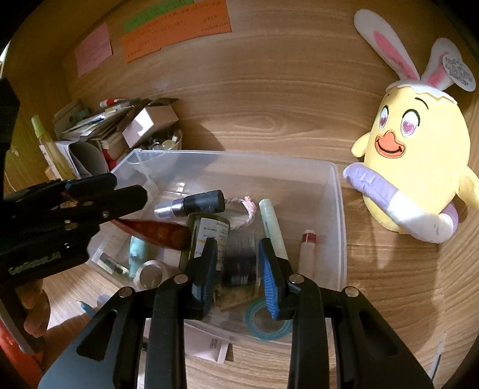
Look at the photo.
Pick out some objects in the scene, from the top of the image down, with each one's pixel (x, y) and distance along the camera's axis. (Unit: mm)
1. small white box: [150, 120]; 236 mm
2. clear plastic bin: [304, 194]; 197 mm
3. black and silver tube: [213, 202]; 201 mm
4. white tube with red cap: [307, 258]; 159 mm
5. teal tape roll: [255, 307]; 135 mm

